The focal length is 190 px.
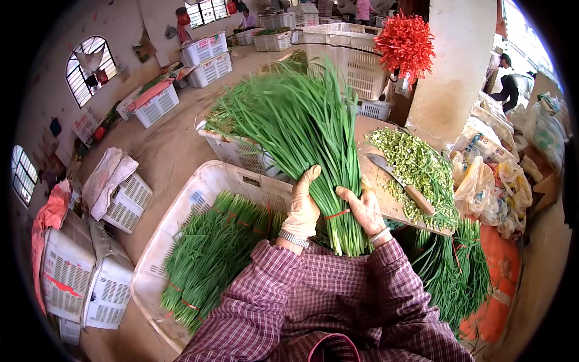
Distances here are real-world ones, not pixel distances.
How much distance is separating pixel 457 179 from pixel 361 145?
2.612 feet

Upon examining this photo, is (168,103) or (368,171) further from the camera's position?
(168,103)

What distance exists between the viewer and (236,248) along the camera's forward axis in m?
0.58

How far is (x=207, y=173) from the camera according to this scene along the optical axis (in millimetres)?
715

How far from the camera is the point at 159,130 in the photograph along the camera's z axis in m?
1.61

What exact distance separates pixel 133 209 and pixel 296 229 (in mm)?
1242

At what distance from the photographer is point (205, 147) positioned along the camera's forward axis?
1354mm

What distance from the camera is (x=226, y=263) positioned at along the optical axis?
1.796 feet

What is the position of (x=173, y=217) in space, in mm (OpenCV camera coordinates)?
(-470, 139, 598)

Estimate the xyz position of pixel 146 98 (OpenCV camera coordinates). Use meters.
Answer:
(-1.705, -0.965, 1.468)

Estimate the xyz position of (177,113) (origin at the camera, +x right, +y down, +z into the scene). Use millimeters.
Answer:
(-1421, -832, 1813)

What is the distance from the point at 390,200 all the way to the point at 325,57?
2.358ft

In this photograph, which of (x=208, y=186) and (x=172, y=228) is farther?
(x=208, y=186)

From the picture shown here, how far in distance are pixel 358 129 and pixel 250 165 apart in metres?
0.55

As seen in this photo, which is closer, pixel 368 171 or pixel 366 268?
pixel 366 268

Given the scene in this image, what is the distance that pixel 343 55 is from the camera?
0.70 metres

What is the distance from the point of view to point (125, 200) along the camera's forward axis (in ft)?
2.70

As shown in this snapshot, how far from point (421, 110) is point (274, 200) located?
2.387 ft

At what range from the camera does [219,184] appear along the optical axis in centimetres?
78.3

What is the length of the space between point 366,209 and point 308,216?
0.11 meters

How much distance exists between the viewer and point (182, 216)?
642 millimetres

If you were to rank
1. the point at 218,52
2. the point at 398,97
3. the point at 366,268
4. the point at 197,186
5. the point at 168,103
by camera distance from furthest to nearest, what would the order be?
the point at 218,52 > the point at 168,103 > the point at 398,97 > the point at 197,186 > the point at 366,268

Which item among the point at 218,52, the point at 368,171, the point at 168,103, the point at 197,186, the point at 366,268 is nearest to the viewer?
the point at 366,268
